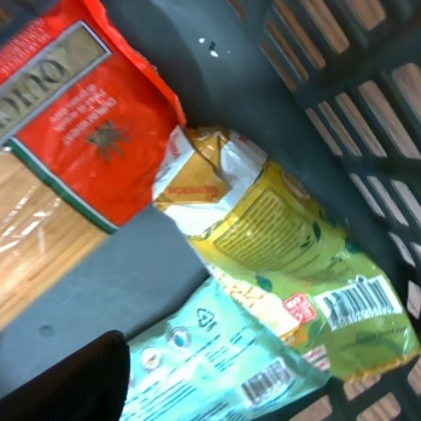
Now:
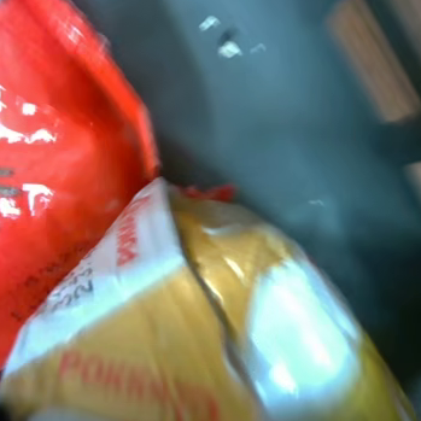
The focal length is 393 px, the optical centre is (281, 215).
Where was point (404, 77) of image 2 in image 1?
[288, 73]
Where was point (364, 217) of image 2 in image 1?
[290, 136]
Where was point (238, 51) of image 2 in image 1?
[217, 55]
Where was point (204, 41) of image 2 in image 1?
[198, 51]
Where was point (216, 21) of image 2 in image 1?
[204, 40]
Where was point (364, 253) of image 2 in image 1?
[293, 155]
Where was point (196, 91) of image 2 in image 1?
[197, 78]
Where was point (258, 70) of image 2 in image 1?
[228, 64]
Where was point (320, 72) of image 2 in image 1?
[259, 63]
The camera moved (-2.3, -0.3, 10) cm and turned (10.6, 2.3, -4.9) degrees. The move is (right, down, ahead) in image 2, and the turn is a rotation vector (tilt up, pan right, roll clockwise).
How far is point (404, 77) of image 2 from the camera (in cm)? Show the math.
Match in image 1: (288, 73)
Lens distortion: small
Without the rotation = (288, 73) rotated by (-10.6, -2.3, 4.9) degrees = (281, 151)
Shift in x = 281 - 404 = -123 px
Pixels from centre = 281 - 281 = 0 px
Depth = (focal length * move right - pixels from centre * move ahead) / shift = (393 * (-2.3) - 0 * 10) / (-123) = (-903.9 - 0) / (-123) = -903.9 / (-123) = 7.3 cm
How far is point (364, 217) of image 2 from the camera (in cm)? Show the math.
Match in image 1: (290, 136)
Lens distortion: small
Without the rotation = (290, 136) rotated by (-10.6, -2.3, 4.9) degrees = (278, 210)
Shift in x = 278 - 364 = -86 px
Pixels from centre = 278 - 281 = -3 px
Depth = (focal length * move right - pixels from centre * move ahead) / shift = (393 * (-2.3) - (-3) * 10) / (-86) = (-903.9 - (-30)) / (-86) = -873.9 / (-86) = 10.2 cm
